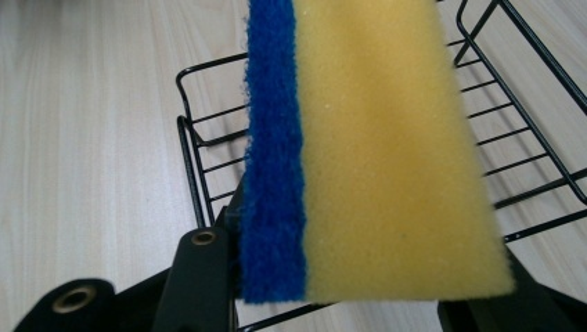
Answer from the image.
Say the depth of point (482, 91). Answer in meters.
That's 0.224 m.
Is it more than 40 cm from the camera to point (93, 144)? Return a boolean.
false
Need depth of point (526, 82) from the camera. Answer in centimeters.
Around 22.6 cm.
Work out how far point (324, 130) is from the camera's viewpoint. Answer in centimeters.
I'd estimate 6.5 cm.
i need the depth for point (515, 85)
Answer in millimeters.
It's roughly 226 mm from the lens.
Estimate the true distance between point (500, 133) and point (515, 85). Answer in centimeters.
Straight line: 4.7 cm.
